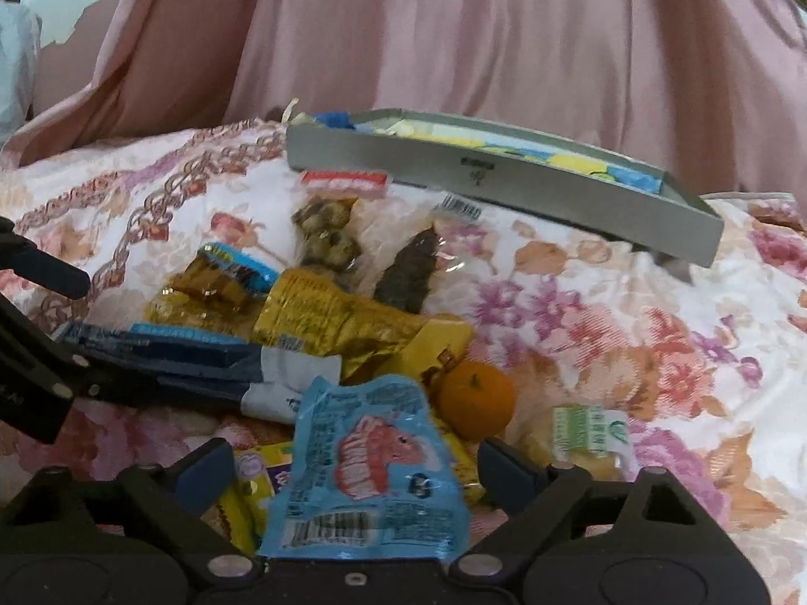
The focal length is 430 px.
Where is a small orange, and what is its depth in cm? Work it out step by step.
Pixel: (476, 399)
Edges: (449, 424), (502, 372)
Size in the image = √((502 − 449)² + (424 − 372)²) = 74 px
Real size ≈ 3.4 cm
Distance from the camera = focal length × real size / size in the image = 430 × 3.4 / 74 = 19.8 cm
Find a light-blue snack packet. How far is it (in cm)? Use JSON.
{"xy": [371, 489], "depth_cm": 13.2}
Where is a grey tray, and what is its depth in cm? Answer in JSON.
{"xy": [672, 221], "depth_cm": 21.6}
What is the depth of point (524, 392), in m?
0.21
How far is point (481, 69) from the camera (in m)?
0.51
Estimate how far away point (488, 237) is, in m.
0.26
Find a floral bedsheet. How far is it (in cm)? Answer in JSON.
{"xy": [704, 352], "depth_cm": 19.5}
